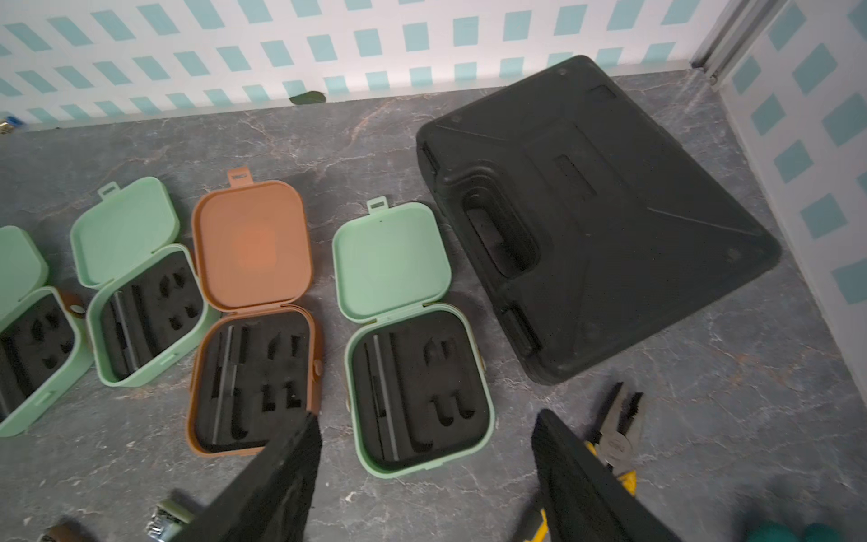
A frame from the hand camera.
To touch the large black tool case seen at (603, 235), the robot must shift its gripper 12.8 centimetres right, 0.5 centimetres up and 14.7 centimetres forward.
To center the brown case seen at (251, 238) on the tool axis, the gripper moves 16.8 centimetres left and 2.1 centimetres down.
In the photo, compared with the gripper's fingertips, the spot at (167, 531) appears lower.
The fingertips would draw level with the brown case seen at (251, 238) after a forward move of 20.4 centimetres.
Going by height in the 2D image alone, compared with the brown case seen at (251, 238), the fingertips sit lower.
